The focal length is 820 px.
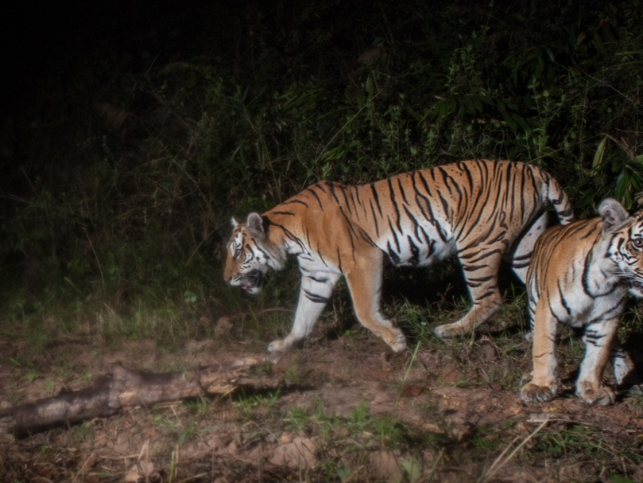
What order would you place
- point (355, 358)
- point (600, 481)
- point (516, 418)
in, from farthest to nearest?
point (355, 358) → point (516, 418) → point (600, 481)

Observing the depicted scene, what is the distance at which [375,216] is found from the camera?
535cm

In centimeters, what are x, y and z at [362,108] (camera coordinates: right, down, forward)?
(31, -103, 638)

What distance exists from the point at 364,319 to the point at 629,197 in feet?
7.27

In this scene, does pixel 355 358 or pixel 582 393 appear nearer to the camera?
pixel 582 393

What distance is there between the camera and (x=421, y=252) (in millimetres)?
5416

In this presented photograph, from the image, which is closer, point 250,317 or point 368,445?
point 368,445

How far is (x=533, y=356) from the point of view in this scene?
13.7 feet

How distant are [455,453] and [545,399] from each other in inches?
33.6

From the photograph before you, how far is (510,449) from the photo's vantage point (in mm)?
3458

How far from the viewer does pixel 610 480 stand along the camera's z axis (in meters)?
3.21

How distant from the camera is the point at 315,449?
3.43m

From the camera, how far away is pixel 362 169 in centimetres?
649

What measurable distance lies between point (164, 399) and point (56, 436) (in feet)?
1.67

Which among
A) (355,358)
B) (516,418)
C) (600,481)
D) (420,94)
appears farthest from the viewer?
(420,94)

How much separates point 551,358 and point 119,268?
3535mm

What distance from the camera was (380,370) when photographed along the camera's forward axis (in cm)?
472

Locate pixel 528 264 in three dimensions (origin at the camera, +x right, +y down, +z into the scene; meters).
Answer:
(1.39, 0.15, 5.54)

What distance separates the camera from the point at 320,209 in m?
5.29

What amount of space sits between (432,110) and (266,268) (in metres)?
1.76

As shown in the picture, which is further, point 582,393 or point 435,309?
point 435,309

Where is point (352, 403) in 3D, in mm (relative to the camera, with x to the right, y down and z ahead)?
(153, 803, 4066)

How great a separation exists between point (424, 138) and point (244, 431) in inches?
135
